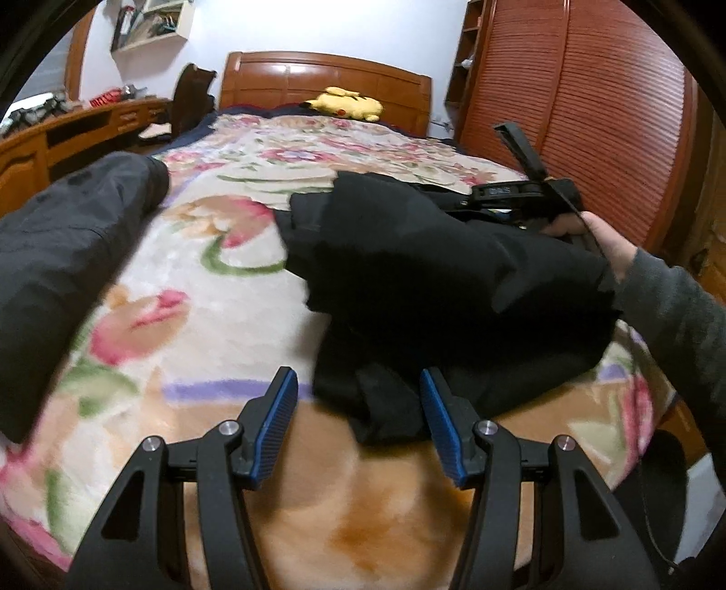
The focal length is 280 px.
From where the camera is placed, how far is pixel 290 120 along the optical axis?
1228 millimetres

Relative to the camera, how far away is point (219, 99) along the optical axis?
1272 mm

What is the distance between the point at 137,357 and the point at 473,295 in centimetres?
18.7

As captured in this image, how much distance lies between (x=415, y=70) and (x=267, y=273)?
218.0 centimetres

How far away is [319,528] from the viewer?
80mm

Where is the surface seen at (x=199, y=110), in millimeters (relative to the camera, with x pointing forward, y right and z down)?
(1007, -833, -984)

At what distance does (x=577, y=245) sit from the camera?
9.10 inches

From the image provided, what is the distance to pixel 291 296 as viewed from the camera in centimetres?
20.8

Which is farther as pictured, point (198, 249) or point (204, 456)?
point (198, 249)

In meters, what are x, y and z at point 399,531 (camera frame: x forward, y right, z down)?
(0.083, 0.016, 0.092)

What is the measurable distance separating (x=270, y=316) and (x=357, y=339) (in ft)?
0.241

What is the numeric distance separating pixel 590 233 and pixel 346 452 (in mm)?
302

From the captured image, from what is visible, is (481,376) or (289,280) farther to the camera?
(289,280)

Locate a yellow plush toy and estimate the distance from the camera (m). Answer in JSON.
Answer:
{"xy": [344, 102], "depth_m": 1.355}

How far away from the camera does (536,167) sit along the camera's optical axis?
0.763ft

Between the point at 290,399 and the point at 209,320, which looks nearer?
the point at 290,399

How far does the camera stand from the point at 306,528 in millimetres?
78

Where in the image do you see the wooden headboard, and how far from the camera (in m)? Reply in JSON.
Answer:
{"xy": [327, 76], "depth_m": 1.385}

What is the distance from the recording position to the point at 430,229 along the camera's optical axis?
104 millimetres
